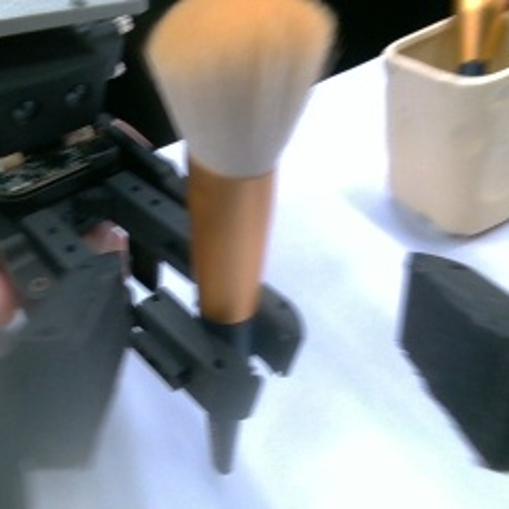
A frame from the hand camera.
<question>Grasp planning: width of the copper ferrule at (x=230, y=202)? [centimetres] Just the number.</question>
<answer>1.8</answer>
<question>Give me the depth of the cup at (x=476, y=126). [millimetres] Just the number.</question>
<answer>237</answer>
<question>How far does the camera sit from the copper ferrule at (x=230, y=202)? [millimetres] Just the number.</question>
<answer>101</answer>
